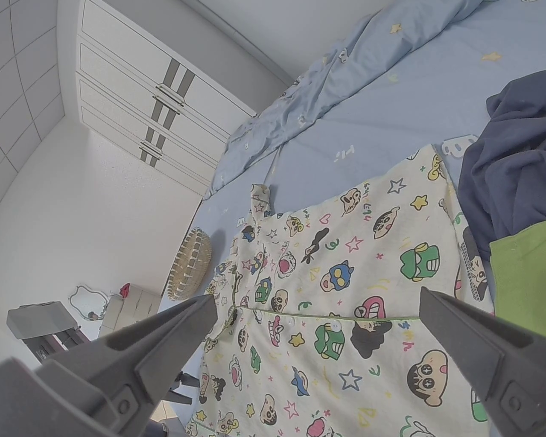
(1) If I'm looking through this camera, how far away is pixel (224, 28)?
Solution: Close to 1.287 m.
(2) If I'm looking through this camera, how far away is pixel (255, 237)?
Solution: Close to 0.537 m.
(3) If I'm looking through this camera, how far away is pixel (235, 49)?
Solution: Close to 1.352 m.
